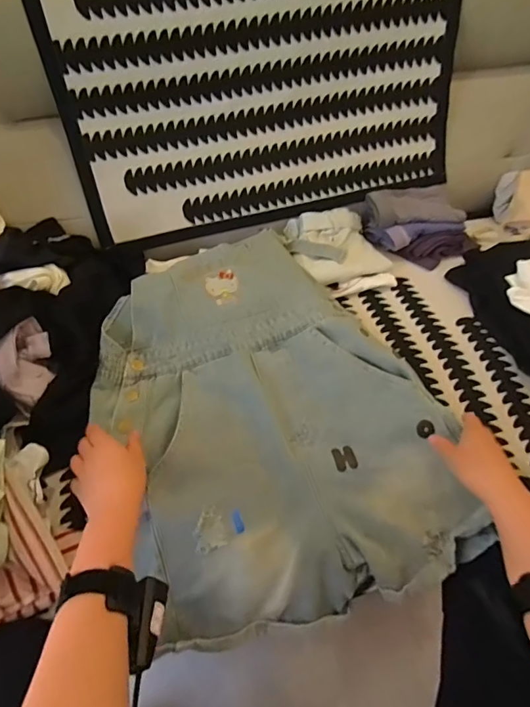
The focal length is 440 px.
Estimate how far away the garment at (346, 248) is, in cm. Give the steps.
Edge pixels: (283, 228), (395, 285)
Actual size ≈ 22.6 cm
Size in the image = √((395 - 283)² + (285 - 228)²) = 126 px
Depth = focal length × actual size / size in the image = 440 × 22.6 / 126 = 78.9 cm
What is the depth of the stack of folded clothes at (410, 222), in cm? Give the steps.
Edge pixels: (363, 226), (465, 226)
Actual size ≈ 19.3 cm
Size in the image = 465 - 363 = 102 px
Depth = focal length × actual size / size in the image = 440 × 19.3 / 102 = 83.3 cm
